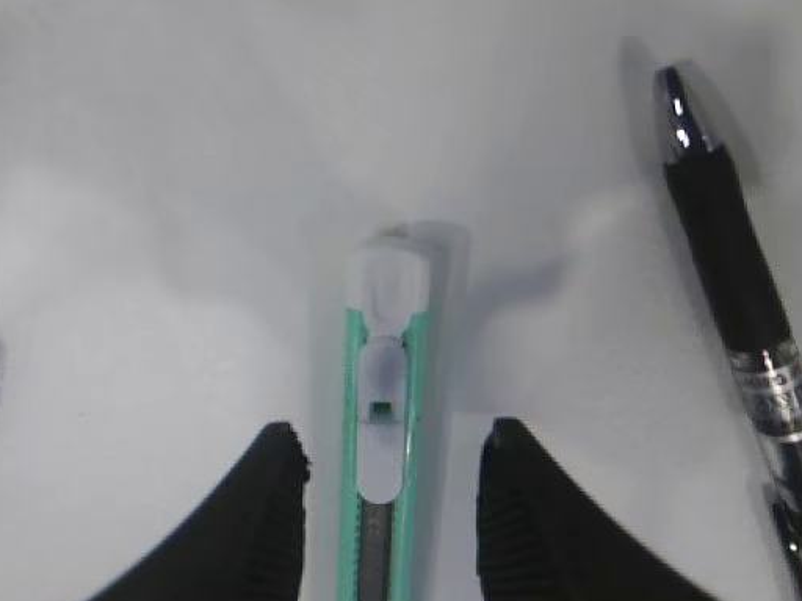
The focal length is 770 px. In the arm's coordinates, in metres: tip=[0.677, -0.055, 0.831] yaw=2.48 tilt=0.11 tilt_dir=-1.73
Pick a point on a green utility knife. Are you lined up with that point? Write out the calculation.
Green utility knife: at (389, 273)
Where the gripper would land: (391, 365)
Offset right in the image ≈ -0.001 m
Offset up in the image ≈ 0.016 m
Image right, in the arm's axes = (cos(yaw), sin(yaw)) = (cos(2.48), sin(2.48)) = (-0.789, 0.614)
Image up, in the arm's axes = (-sin(yaw), cos(yaw)) = (-0.614, -0.789)
Move = offset right × image right + offset up × image up = -0.001 × (-0.789, 0.614) + 0.016 × (-0.614, -0.789) = (-0.009, -0.013) m
Target = tip + move = (0.677, -0.055) + (-0.009, -0.013) = (0.668, -0.068) m
Length of the move = √((-0.009)² + (-0.013)²) = 0.016 m
Lined up (within 0.02 m)? 0.016 < 0.02, so yes
